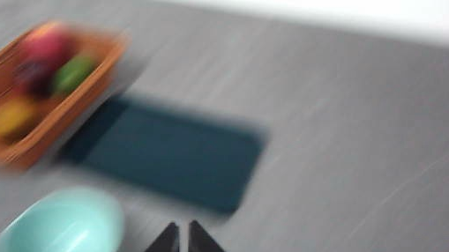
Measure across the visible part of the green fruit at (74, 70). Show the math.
Actual size ~ 8.3 cm
Edges: (53, 92), (88, 57)
Size in pixels = sqrt((88 - 53)**2 + (92 - 57)**2) = 49 px
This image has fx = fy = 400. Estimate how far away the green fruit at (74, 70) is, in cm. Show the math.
Depth = focal length * actual size / size in pixels = 400 * 8.3 / 49 = 67.8 cm
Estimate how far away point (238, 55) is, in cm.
74.0
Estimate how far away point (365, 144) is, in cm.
56.2
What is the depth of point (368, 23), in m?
0.796
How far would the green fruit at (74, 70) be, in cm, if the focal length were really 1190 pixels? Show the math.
Depth = focal length * actual size / size in pixels = 1190 * 8.3 / 49 = 201.6 cm
